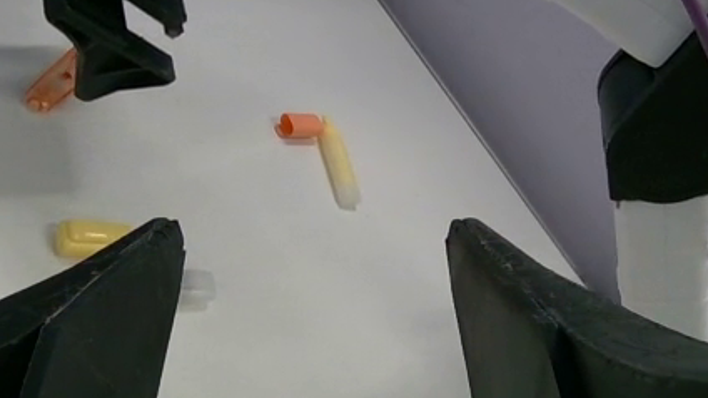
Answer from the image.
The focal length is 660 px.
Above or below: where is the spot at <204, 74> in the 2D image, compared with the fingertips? above
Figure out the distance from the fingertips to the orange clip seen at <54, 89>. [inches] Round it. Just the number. 15
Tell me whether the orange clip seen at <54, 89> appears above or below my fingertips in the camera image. above
